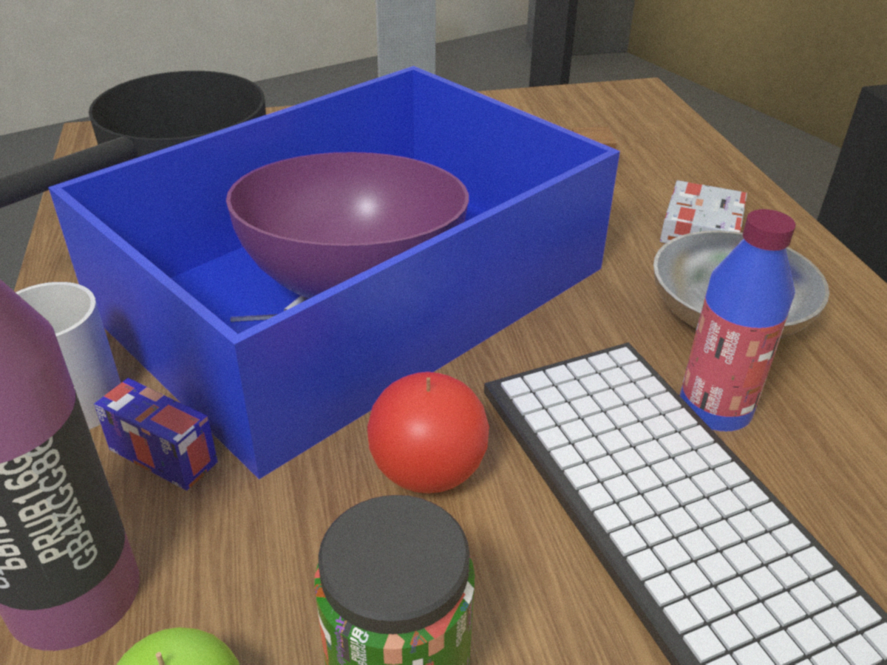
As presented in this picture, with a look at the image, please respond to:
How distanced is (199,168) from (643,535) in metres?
0.475

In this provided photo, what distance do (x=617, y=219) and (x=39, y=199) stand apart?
2392mm

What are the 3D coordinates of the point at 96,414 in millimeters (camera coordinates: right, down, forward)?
(-252, 60, 604)

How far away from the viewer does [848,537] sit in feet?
1.770

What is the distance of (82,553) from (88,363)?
0.179 meters

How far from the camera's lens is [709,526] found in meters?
0.524

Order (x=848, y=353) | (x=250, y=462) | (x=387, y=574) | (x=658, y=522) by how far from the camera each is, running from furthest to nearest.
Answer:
(x=848, y=353), (x=250, y=462), (x=658, y=522), (x=387, y=574)

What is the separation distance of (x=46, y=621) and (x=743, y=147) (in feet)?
10.017

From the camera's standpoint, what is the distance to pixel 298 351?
1.768 feet

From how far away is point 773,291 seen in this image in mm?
541

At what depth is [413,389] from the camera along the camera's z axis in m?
0.536

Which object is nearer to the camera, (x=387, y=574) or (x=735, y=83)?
(x=387, y=574)

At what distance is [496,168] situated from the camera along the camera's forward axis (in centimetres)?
81.5

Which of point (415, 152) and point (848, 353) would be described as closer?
point (848, 353)

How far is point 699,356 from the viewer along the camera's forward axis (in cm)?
59.3

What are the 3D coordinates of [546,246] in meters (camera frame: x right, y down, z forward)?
(0.086, -0.072, 0.693)

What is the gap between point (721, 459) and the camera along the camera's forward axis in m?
0.568
